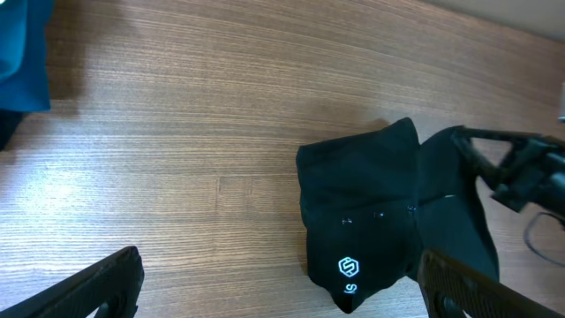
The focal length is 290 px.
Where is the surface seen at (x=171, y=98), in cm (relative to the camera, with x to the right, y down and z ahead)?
(-12.2, -6.7, 31.2)

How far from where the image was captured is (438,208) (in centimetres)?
32.2

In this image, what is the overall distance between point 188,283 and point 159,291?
2.9 cm

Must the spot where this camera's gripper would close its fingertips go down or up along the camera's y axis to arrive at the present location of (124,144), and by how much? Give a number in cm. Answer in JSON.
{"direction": "up", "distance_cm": 5.0}

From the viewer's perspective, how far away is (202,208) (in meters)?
0.314

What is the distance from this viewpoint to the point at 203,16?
0.329m

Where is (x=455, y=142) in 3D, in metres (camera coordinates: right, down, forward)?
(0.202, -0.020, 0.334)

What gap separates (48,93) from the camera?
0.824 ft

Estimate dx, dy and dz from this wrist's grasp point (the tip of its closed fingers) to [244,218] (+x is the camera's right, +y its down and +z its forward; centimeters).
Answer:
(-4.3, 3.3, 23.3)

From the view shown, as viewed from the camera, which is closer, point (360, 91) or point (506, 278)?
point (360, 91)

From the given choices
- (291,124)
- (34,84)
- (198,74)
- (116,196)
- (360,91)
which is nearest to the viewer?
(34,84)

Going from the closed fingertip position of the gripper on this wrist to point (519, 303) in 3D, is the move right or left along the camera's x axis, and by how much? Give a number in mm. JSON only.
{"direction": "right", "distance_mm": 51}

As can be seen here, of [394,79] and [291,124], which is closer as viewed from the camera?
[291,124]

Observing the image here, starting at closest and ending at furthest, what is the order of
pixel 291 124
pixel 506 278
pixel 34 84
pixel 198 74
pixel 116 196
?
1. pixel 34 84
2. pixel 116 196
3. pixel 198 74
4. pixel 291 124
5. pixel 506 278

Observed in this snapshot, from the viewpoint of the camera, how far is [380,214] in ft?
1.052

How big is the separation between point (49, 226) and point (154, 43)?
0.691ft

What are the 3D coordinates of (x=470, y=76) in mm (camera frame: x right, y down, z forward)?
(305, -136, 462)

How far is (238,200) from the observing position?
327 millimetres

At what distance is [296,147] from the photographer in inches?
13.97

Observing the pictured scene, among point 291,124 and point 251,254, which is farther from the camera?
point 291,124

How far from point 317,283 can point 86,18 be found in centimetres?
38.1

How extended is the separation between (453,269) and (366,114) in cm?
33.5

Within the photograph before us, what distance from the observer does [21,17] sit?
220 millimetres

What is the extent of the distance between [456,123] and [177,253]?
437 mm

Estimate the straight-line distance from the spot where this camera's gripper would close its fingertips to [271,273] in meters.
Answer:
0.258

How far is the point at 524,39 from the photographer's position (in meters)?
0.512

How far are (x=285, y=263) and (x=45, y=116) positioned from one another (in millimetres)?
293
